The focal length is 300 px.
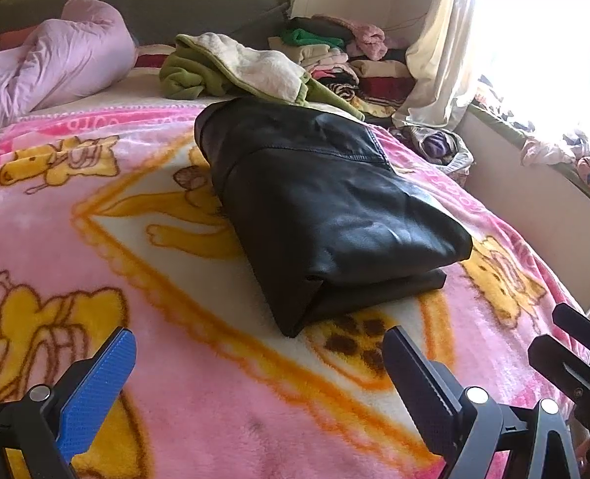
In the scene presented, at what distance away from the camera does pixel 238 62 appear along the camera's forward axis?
864 mm

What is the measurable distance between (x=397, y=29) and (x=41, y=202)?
2506 millimetres

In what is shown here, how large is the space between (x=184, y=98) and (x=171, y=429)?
891 millimetres

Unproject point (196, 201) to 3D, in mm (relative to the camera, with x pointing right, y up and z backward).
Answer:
(-115, 45, -342)

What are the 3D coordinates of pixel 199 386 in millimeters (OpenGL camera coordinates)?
(-58, -93, -168)

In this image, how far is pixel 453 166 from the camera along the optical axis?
1.464m

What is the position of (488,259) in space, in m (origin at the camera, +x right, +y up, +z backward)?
(0.303, -0.028, -0.404)

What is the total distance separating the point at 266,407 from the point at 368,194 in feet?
0.622

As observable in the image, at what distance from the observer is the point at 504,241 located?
0.480 meters

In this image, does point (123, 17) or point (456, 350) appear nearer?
point (456, 350)

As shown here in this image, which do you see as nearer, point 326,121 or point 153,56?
point 326,121

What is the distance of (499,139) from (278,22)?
160.0 centimetres

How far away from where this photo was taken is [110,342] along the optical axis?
87 millimetres

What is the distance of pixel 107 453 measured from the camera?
0.112 m

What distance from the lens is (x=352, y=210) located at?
0.239 metres

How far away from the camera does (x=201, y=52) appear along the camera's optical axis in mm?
781

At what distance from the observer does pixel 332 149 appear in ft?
1.104

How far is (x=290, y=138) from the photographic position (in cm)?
32.3

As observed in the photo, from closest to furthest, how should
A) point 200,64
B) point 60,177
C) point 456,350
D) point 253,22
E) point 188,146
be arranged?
point 456,350 → point 60,177 → point 188,146 → point 200,64 → point 253,22

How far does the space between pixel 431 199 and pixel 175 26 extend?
6.245ft

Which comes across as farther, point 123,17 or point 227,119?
point 123,17

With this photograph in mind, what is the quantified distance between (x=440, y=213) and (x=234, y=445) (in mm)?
262

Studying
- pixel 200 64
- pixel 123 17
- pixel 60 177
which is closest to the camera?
pixel 60 177
